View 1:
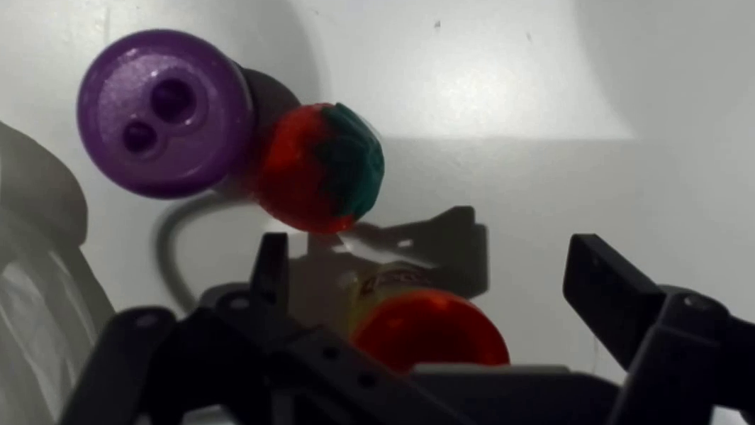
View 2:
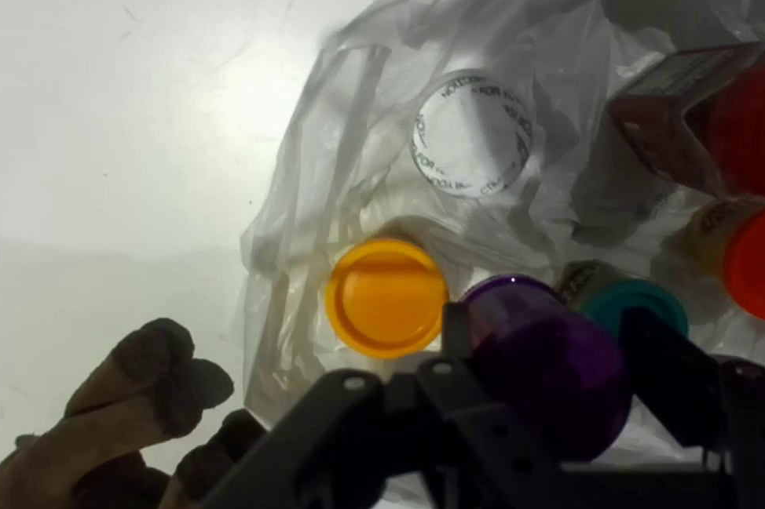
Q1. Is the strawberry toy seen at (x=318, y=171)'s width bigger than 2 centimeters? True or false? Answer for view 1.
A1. True.

